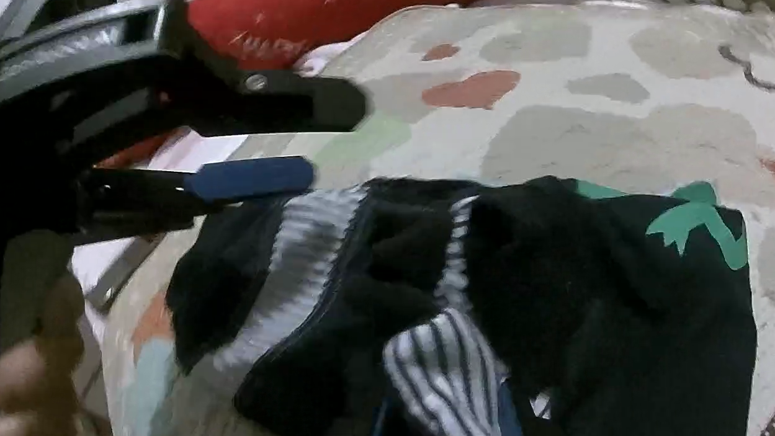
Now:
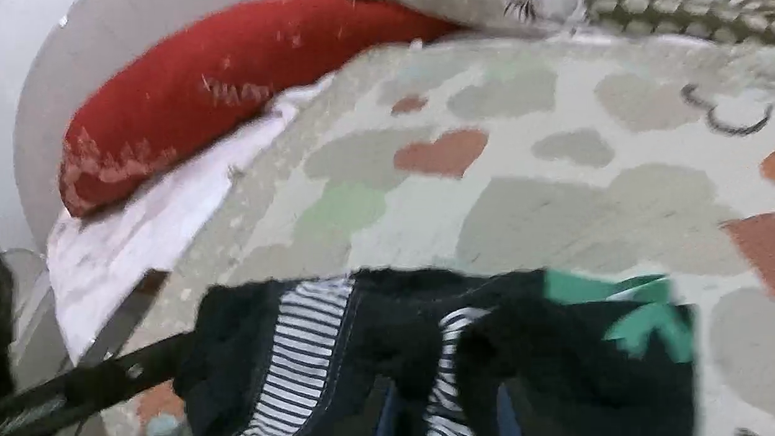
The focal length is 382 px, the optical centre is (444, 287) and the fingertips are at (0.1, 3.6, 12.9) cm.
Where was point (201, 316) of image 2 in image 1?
[203, 234]
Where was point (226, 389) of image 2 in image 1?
[219, 301]
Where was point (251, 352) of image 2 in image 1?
[249, 260]
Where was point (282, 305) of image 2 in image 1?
[287, 209]
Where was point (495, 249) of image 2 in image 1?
[522, 166]
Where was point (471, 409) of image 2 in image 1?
[481, 299]
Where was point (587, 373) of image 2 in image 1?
[623, 273]
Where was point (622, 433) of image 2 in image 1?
[663, 351]
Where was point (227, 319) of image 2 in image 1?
[227, 233]
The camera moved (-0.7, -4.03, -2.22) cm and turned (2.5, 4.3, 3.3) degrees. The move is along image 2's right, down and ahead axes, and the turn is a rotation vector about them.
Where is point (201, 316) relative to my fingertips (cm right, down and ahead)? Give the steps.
Match in image 1: (203, 234)
Lens distortion: too large to triangulate
Estimated depth ≈ 23.0 cm
Right of the camera ≈ -17.1 cm
Down from the camera ≈ 2.0 cm
From the fingertips = (right, down, depth) − fingertips = (-17.1, 2.0, 23.0) − (0.1, 3.6, 12.9) = (-17.2, -1.6, 10.1) cm
Is that point where the fingertips would close? no
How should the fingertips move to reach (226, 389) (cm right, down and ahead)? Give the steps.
Match in image 1: (219, 301)
Lens distortion: too large to triangulate
Estimated depth ≈ 19.4 cm
Right of the camera ≈ -12.9 cm
Down from the camera ≈ 6.0 cm
From the fingertips = (right, down, depth) − fingertips = (-12.9, 6.0, 19.4) − (0.1, 3.6, 12.9) = (-13.0, 2.4, 6.5) cm
Is that point where the fingertips would close? no
